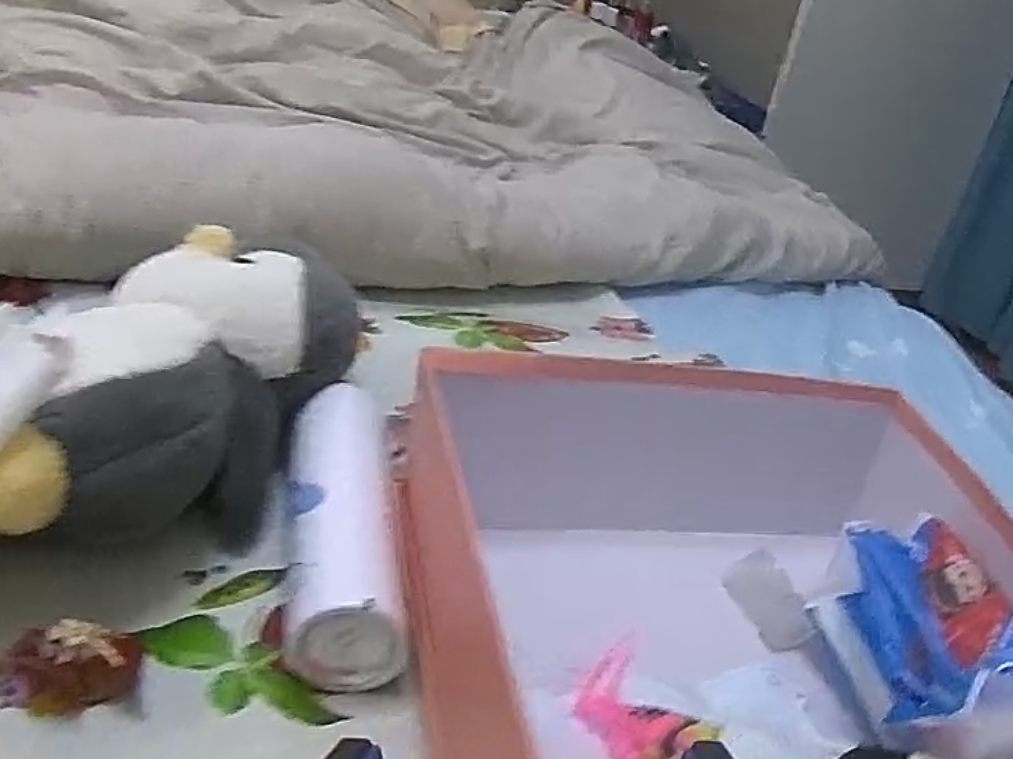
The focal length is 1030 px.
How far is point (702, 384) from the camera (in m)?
0.582
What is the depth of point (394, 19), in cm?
111.3
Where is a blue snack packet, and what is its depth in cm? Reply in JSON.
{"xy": [935, 626], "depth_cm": 48.0}
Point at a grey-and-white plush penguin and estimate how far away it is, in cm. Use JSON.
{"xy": [166, 406], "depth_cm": 46.5}
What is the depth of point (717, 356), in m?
0.846
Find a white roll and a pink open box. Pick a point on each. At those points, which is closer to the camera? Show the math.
White roll: pixel (338, 544), depth ≈ 49.2 cm
Pink open box: pixel (482, 612), depth ≈ 39.0 cm
Comparison: 39.0 < 49.2
Closer to the camera: pink open box
